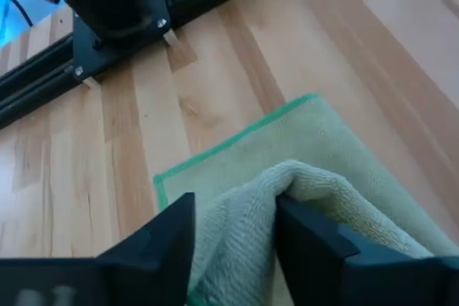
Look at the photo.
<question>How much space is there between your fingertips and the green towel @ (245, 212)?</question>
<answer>Approximately 1.4 cm.</answer>
